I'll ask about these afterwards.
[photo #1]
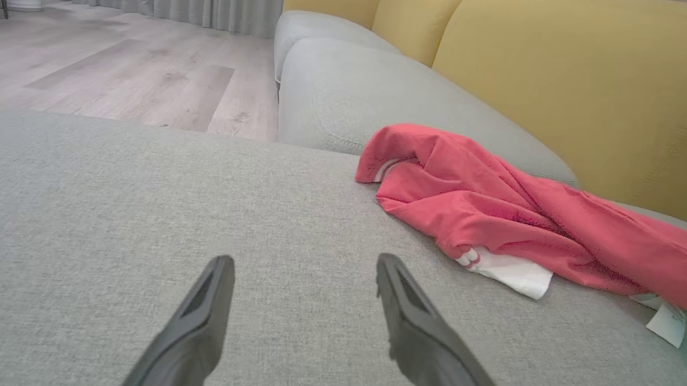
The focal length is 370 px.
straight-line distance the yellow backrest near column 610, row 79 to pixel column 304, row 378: 91.0 cm
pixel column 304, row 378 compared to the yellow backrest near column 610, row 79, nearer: pixel column 304, row 378
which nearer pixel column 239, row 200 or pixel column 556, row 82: pixel column 239, row 200
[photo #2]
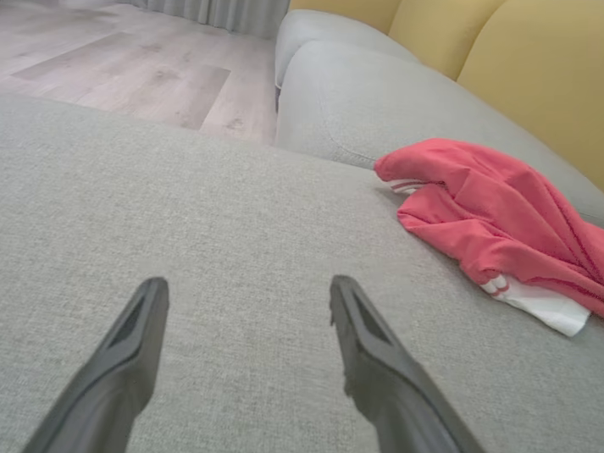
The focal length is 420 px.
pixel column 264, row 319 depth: 22.2 cm
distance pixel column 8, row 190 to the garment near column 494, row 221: 34.4 cm
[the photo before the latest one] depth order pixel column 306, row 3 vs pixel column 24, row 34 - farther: pixel column 306, row 3
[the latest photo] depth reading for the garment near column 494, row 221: 32.2 cm
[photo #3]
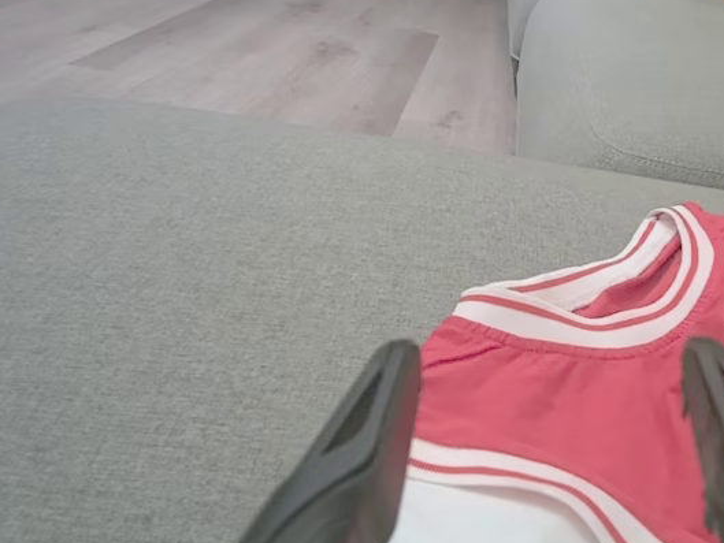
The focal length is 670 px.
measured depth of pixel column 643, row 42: 87.9 cm
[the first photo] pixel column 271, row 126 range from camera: 156.2 cm
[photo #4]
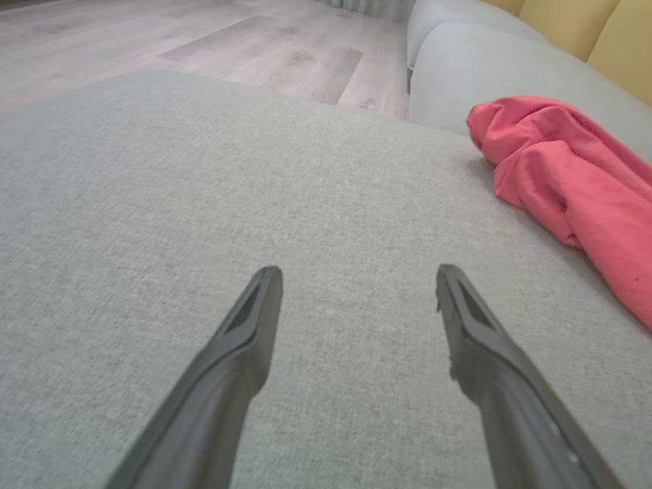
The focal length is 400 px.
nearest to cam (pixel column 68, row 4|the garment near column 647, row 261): the garment near column 647, row 261
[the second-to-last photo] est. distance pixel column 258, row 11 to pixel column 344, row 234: 215.9 cm
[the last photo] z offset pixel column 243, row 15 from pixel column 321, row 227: 215.7 cm
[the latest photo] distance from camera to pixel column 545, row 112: 29.9 cm
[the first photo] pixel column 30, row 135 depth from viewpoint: 31.9 cm
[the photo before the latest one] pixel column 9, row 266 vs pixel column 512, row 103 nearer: pixel column 9, row 266
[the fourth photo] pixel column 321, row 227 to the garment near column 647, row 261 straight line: 20.7 cm
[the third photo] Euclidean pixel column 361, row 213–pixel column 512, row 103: 157.6 cm
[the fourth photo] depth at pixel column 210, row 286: 20.7 cm
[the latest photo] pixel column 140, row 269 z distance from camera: 21.1 cm
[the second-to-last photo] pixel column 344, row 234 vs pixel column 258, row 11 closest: pixel column 344, row 234
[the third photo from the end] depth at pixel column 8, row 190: 25.7 cm
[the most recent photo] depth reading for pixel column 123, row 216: 23.9 cm
